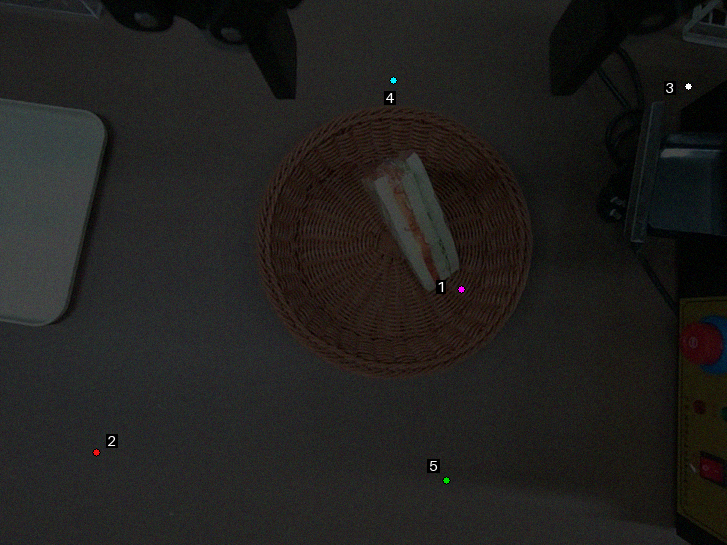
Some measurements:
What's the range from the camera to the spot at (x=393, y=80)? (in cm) 54.4
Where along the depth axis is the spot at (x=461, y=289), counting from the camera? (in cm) 50.0
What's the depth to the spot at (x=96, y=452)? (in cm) 49.6
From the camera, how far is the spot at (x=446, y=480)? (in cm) 49.1
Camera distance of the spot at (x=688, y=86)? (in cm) 54.2
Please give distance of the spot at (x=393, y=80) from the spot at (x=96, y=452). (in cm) 56.0
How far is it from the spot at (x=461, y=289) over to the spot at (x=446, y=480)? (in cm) 21.6
